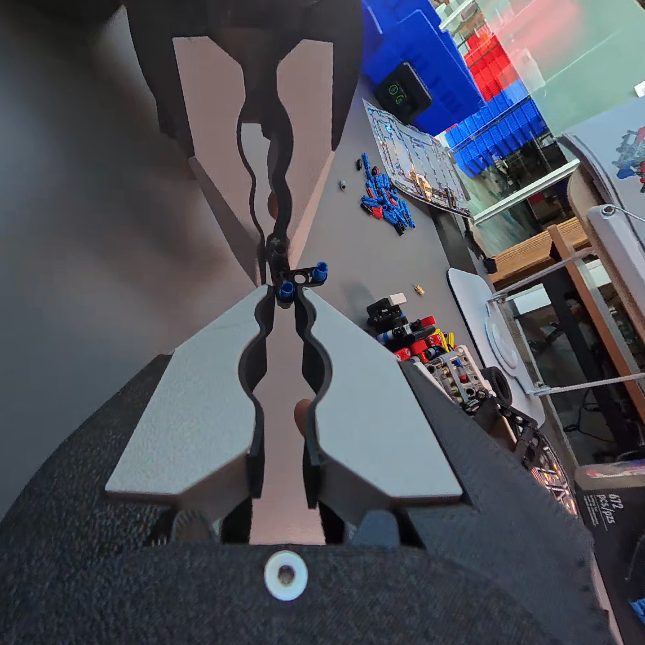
camera range to the surface at column 223, row 411	0.078 m
depth gap the surface at column 113, row 88 vs the surface at column 365, row 353	0.090 m
depth at the surface at column 392, row 311	0.301 m
